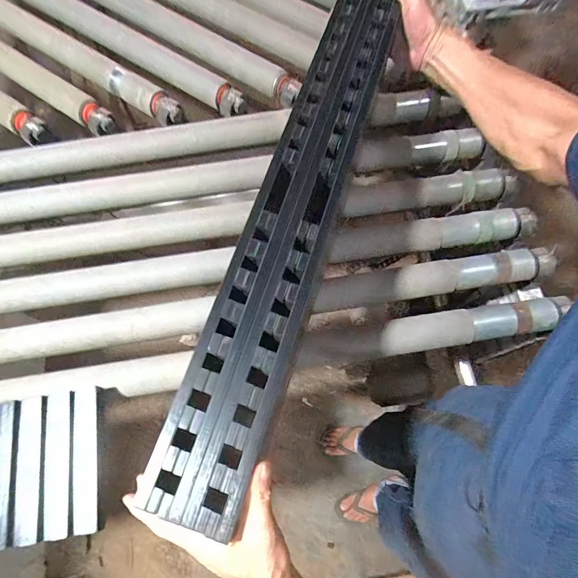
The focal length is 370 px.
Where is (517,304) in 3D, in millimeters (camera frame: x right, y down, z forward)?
(345, 26, 572)

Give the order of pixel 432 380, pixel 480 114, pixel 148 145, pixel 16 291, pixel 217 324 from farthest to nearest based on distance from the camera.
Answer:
pixel 432 380, pixel 148 145, pixel 16 291, pixel 480 114, pixel 217 324

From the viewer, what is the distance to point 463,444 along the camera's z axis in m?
0.475

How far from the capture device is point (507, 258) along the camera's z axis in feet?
1.992

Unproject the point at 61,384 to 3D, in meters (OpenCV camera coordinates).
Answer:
(-0.317, 0.134, 0.504)

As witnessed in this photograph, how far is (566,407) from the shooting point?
278 millimetres

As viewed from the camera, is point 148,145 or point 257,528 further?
point 148,145

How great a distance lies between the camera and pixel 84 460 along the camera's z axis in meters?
0.460

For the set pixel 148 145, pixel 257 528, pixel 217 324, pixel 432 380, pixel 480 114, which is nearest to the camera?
pixel 257 528

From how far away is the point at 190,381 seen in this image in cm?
34.2

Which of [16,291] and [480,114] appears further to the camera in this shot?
[16,291]

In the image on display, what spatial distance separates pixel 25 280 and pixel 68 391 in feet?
0.687

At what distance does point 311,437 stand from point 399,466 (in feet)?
1.754

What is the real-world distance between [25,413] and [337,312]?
1.493 ft

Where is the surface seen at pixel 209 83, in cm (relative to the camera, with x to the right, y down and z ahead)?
(-15.1, -38.6, 73.0)

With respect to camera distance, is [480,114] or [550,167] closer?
[550,167]

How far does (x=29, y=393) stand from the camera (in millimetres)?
495

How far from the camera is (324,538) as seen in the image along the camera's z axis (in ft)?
3.960

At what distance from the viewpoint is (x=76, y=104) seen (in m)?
0.716

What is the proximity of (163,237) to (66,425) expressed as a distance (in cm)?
31.8

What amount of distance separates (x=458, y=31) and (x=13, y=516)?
93.1cm

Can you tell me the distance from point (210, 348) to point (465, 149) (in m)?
0.622

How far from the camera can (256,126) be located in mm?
703
